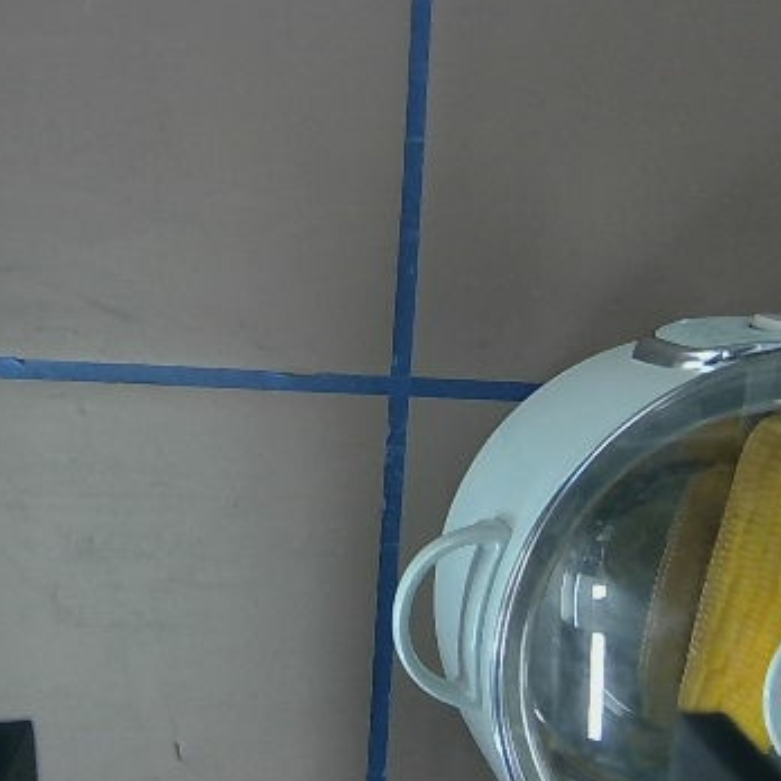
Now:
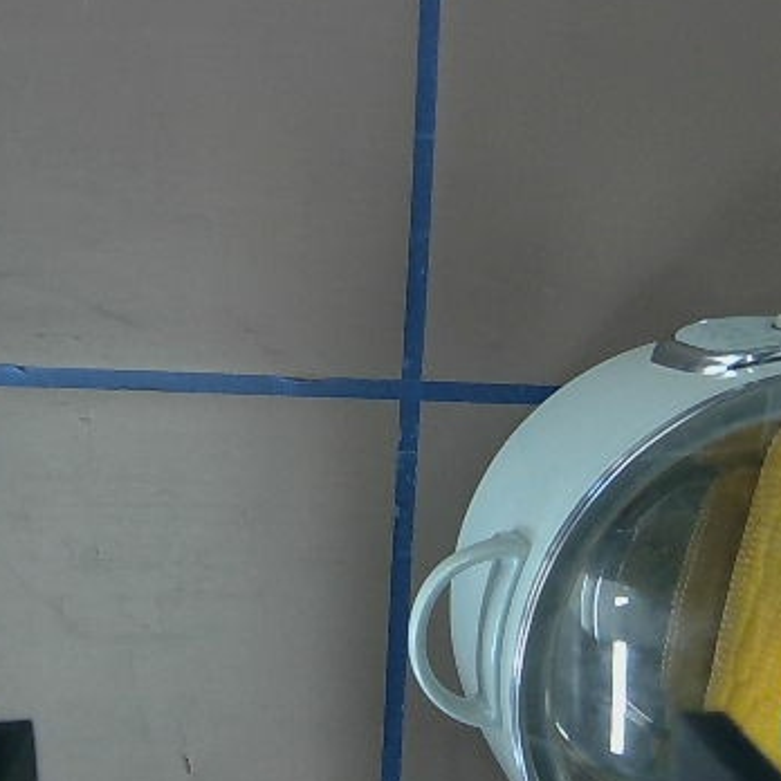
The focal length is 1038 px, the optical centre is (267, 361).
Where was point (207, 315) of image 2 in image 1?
[202, 311]
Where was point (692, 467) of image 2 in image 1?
[670, 462]
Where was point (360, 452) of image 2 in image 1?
[349, 446]
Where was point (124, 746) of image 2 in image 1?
[116, 732]
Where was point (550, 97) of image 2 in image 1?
[537, 103]
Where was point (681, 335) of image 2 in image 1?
[661, 333]
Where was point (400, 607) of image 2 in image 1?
[386, 596]
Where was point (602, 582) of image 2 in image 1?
[581, 573]
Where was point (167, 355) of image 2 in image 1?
[162, 350]
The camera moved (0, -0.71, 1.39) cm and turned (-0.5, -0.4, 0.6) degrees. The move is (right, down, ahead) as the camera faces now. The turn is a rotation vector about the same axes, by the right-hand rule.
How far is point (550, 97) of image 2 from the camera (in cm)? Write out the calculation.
Same point in image 1: (537, 103)
Lens distortion: small
With the camera's turn undone = (537, 103) rotated by (0.5, 0.4, -0.6) degrees = (543, 90)
Disparity in x = 543 - 550 = -7 px, too small to triangulate
Estimated depth ≈ 49.1 cm
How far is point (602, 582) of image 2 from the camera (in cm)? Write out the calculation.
Same point in image 1: (581, 573)
Lens distortion: small
With the camera's turn undone = (581, 573) rotated by (0.5, 0.4, -0.6) degrees = (591, 561)
Disparity in y = 561 - 582 = -21 px
Pixels from centre = 561 - 361 = 200 px
Depth = (focal length × move down - pixels from centre × move ahead) / disparity = (1038 × (-0.71) - 200 × 1.39) / (-21) = (-736.98 - 278) / (-21) = -1014.98 / (-21) = 48.3 cm
